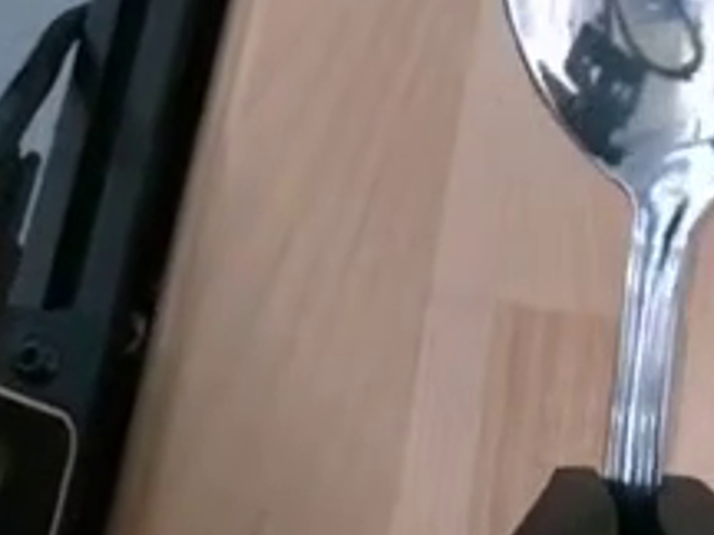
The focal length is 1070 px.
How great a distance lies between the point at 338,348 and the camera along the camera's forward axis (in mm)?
196

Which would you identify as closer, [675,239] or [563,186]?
[675,239]

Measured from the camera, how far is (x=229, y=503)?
0.191 meters

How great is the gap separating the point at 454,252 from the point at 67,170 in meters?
0.072

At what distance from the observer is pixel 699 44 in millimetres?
96

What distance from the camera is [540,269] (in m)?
0.194

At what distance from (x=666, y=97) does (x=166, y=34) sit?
0.135m

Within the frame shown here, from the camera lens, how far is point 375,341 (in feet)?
0.642

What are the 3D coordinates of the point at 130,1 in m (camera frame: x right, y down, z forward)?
(-0.042, -0.050, 0.218)

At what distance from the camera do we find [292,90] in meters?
0.216

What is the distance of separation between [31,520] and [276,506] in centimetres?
4.2

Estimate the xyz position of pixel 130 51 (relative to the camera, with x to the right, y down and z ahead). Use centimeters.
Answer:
(-4.2, -4.1, 21.8)

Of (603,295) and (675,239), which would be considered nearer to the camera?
(675,239)

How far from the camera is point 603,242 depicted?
0.636ft

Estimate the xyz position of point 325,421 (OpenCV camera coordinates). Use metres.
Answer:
(-0.005, 0.027, 0.192)

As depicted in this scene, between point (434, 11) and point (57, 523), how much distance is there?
117 mm

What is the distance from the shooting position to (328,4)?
22.0cm

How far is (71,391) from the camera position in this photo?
190 mm

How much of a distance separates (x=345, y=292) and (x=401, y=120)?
36mm

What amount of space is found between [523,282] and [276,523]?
61 millimetres
